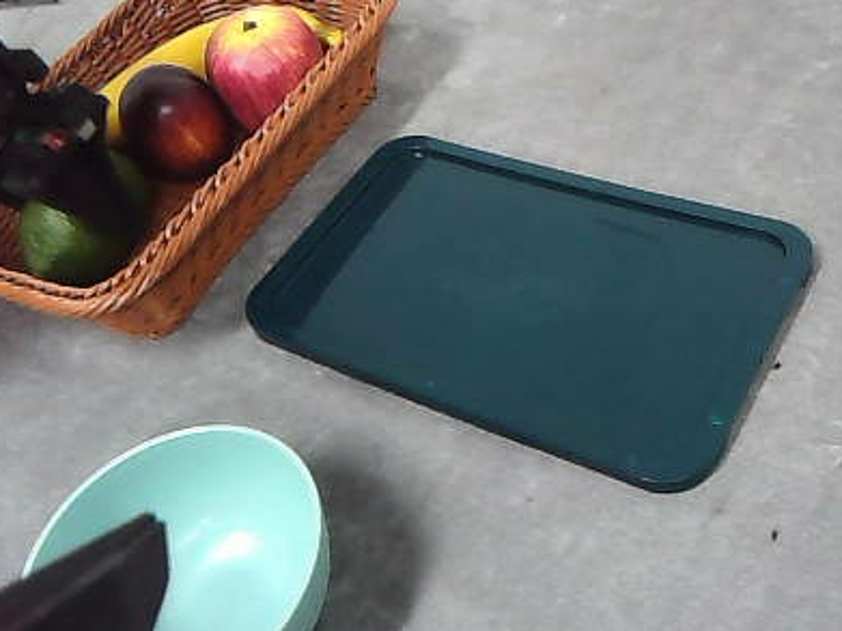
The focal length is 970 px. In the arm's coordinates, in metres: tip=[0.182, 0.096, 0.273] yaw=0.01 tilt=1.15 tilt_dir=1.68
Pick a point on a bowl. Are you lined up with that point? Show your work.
Bowl: pixel (235, 496)
Where the gripper would land if it went straight down: below the picture
Gap right in the picture ≈ -0.178 m
Gap up in the picture ≈ 0.173 m
Picture right, in the arm's axes = (cos(yaw), sin(yaw)) = (cos(0.01), sin(0.01)) = (1.000, 0.010)
Picture up, in the arm's axes = (-sin(yaw), cos(yaw)) = (-0.010, 1.000)
Move = gap right · picture right + gap up · picture up = -0.178 · (1.000, 0.010) + 0.173 · (-0.010, 1.000) = (-0.180, 0.171) m
Goal = tip + move = (0.182, 0.096) + (-0.180, 0.171) = (0.002, 0.267) m
Length of the move = √((-0.180)² + 0.171²) = 0.248 m
Lined up (within 0.02 m)? 0.248 ≥ 0.02, so no
